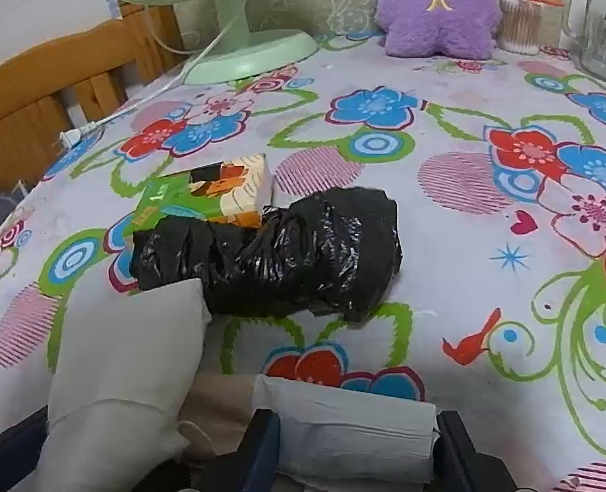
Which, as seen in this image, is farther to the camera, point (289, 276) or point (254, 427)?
point (289, 276)

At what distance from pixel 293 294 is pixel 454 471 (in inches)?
3.50

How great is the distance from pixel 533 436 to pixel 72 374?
152 millimetres

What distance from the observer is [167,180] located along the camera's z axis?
217 mm

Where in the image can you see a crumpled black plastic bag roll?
[274,257]

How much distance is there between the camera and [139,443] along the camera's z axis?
0.328 ft

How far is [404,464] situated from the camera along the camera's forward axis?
9.6 centimetres

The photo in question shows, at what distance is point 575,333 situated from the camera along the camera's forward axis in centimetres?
13.0

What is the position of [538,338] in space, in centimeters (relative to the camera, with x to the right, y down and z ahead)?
(8.9, 3.3, 13.3)

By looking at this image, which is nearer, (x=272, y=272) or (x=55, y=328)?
(x=272, y=272)

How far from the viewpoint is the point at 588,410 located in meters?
0.106

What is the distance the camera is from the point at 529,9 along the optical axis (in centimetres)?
36.3

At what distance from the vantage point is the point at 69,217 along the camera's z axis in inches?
10.63

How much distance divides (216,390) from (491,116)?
26.7 cm

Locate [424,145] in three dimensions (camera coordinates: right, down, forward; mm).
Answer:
(75, -67, 248)

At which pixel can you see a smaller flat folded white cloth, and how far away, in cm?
(353, 438), 10.3 cm

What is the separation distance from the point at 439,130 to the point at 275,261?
174 mm

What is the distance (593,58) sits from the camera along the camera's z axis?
34.0 cm

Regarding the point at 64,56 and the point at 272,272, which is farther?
the point at 64,56
